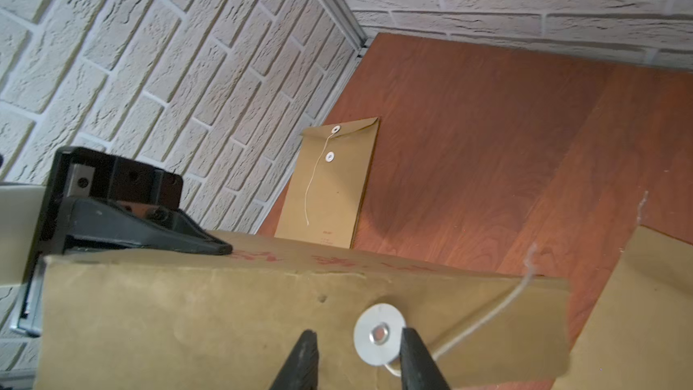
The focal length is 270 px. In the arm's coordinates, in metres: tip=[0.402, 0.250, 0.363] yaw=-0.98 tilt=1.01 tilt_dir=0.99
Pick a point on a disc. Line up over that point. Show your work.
Disc: at (378, 328)
Where the gripper would land: (498, 332)
Error right in the picture ≈ -0.016 m
Error up in the picture ≈ 0.006 m
Picture right, in the arm's axes = (cos(yaw), sin(yaw)) = (cos(-0.98), sin(-0.98)) = (0.557, -0.830)
Picture up, in the arm's axes = (-sin(yaw), cos(yaw)) = (0.830, 0.557)
Move = error right × picture right + error up × picture up = -0.016 × (0.557, -0.830) + 0.006 × (0.830, 0.557) = (-0.004, 0.017) m
Goal = tip + move = (0.402, 0.250) + (-0.004, 0.017) = (0.398, 0.267) m
Length of the move = √((-0.004)² + 0.017²) = 0.017 m
Already lined up (within 0.02 m)? 0.017 < 0.02, so yes
